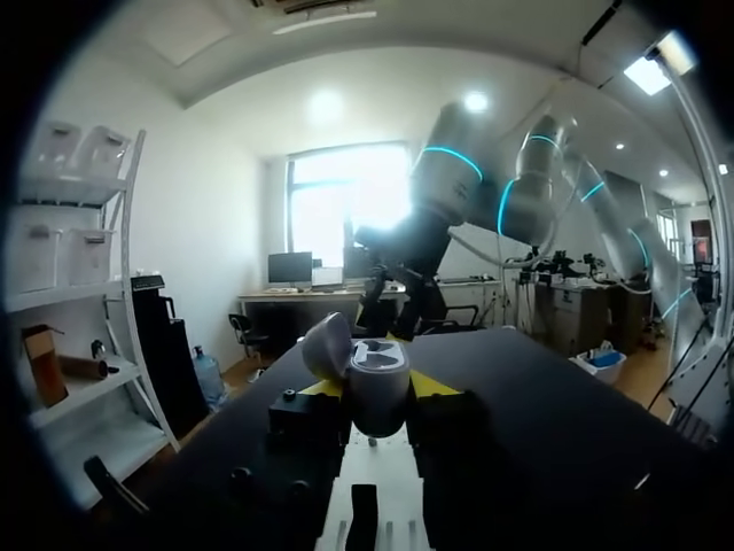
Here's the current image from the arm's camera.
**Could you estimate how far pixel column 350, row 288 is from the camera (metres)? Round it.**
About 2.36 metres

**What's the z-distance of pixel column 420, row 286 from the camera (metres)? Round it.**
About 0.30 metres

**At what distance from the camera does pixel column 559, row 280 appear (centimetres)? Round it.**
About 164 centimetres

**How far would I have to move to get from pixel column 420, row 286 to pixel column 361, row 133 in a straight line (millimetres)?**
About 2857 millimetres

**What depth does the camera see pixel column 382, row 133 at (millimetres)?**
About 2547 millimetres

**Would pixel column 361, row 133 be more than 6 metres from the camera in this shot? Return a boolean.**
False

